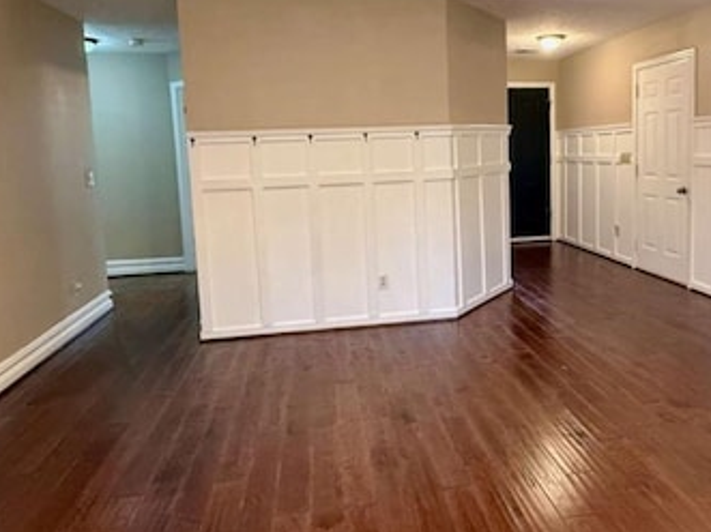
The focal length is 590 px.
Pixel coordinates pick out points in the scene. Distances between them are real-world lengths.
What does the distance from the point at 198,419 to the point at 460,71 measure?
2.93m

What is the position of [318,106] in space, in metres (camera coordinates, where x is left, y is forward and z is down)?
(0.23, 4.04, -1.13)

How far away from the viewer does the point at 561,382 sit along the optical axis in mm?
3146

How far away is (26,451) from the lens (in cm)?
294

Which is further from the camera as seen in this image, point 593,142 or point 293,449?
point 593,142

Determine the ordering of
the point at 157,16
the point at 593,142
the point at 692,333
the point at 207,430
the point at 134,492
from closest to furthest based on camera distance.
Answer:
the point at 134,492 → the point at 207,430 → the point at 692,333 → the point at 157,16 → the point at 593,142

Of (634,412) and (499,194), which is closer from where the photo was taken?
(634,412)

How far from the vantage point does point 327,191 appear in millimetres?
4176

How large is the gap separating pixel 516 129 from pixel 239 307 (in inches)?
177

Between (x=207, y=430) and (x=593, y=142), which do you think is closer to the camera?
(x=207, y=430)

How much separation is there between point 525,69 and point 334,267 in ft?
14.1

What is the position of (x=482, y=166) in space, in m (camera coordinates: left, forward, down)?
(-1.05, 4.57, -0.82)

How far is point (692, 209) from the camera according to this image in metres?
4.64

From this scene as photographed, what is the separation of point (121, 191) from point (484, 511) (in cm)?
567

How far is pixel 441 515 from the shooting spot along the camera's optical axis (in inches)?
84.4

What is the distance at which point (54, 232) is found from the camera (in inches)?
177

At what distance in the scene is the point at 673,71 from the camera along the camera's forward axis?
4707mm

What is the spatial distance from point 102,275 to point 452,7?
3.68m

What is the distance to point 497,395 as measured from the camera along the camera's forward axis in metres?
3.06

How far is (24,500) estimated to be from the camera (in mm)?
2539

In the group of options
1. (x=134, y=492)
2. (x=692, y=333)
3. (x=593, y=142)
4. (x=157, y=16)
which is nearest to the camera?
(x=134, y=492)

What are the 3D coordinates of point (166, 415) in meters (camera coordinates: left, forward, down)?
(0.90, 3.19, 0.71)

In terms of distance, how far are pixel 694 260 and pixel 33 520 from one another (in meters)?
4.72
